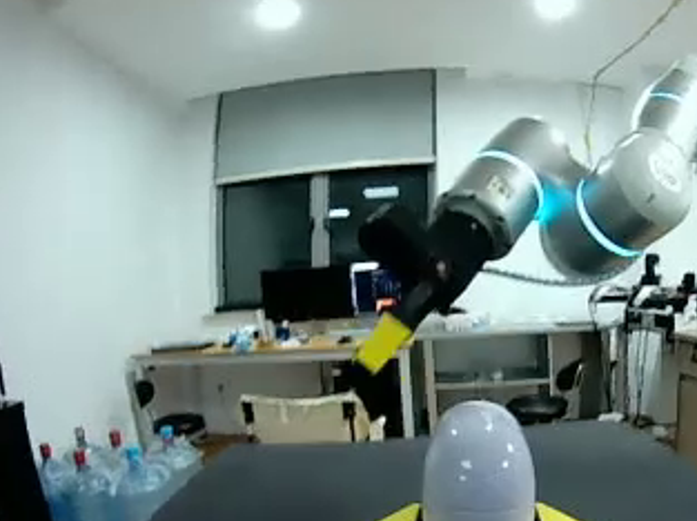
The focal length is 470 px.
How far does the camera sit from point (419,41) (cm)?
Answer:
263 centimeters, roughly.
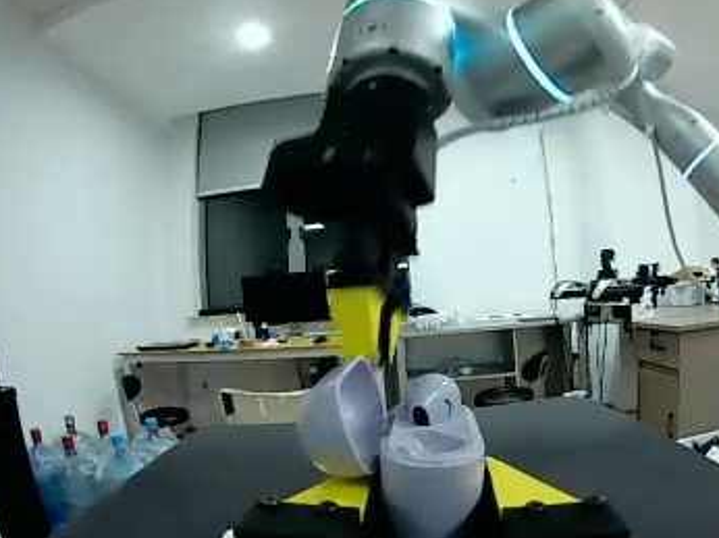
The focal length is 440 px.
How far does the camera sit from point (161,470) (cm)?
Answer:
49 centimeters, roughly.
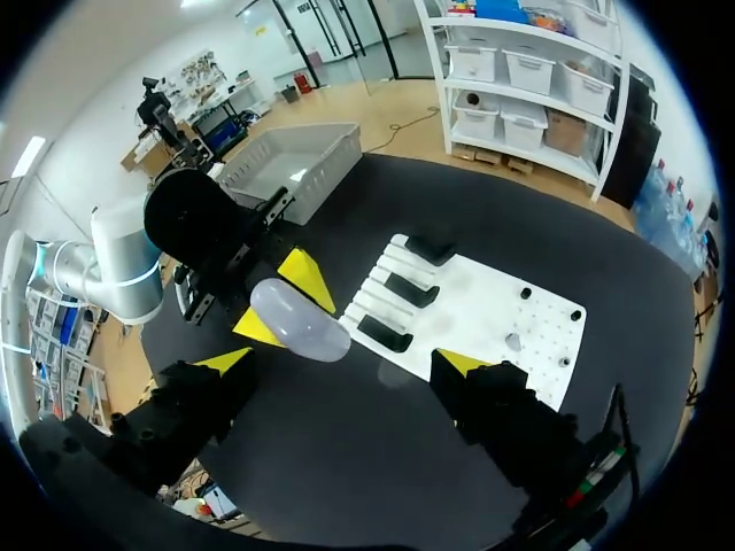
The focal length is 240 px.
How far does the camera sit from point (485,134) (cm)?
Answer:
124 centimeters, roughly.
